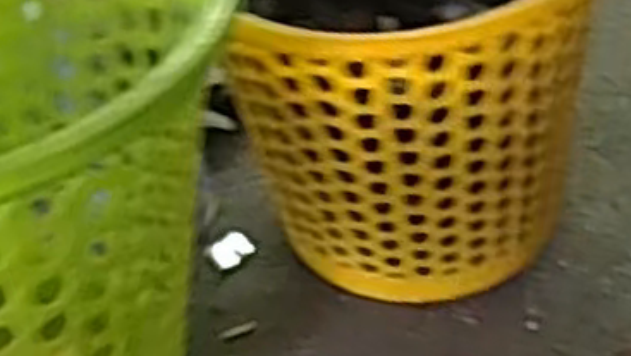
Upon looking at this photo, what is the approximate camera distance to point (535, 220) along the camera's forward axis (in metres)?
0.59

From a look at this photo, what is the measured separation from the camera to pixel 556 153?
565mm

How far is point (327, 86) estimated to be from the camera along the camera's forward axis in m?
0.50

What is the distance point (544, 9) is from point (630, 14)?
0.32m

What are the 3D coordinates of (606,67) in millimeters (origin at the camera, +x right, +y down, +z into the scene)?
(185, -70, 745)

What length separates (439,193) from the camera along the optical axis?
0.54 meters

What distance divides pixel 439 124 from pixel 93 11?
169 millimetres

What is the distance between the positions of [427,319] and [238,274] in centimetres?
11.2

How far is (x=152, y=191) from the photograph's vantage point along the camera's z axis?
1.353ft

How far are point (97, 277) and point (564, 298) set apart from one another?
282 mm

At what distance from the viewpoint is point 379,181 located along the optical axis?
53.8 cm

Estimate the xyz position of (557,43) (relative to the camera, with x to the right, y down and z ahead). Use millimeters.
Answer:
(104, -57, 502)

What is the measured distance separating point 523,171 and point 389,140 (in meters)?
0.08

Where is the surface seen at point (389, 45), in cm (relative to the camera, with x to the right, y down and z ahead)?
(2.9, -5.3, 47.0)

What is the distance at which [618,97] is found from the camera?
720mm

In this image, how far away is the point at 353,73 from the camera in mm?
486

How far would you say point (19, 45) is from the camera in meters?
0.57
